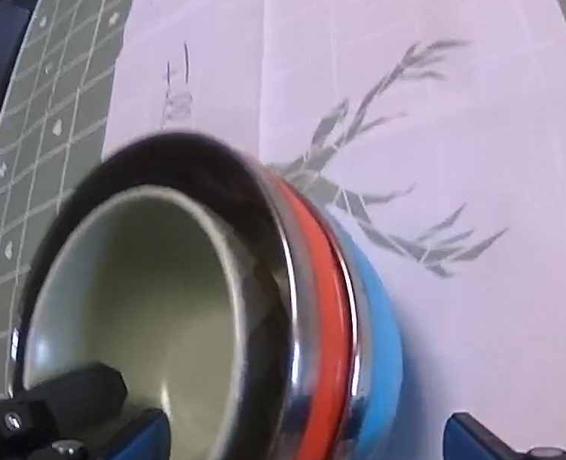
Prompt: Give the depth of the spot at pixel <221, 448> relative to the camera. In metres, please.
Response: I'd estimate 0.112 metres.

Prompt: the depth at the spot at pixel <439, 197>, in metres?
Response: Roughly 0.212 metres from the viewpoint.

Prompt: For the spot at pixel <544, 61> and the spot at pixel <230, 228>, whose distance to the camera is larger?
Response: The spot at pixel <544, 61> is further away.

Prompt: How far back from the lens is the spot at pixel <530, 188>, in metres?
Response: Somewhere near 0.190 metres.

Prompt: The spot at pixel <250, 311> to the spot at pixel <230, 228>, how far, in metres?
Response: About 0.023 metres apart.

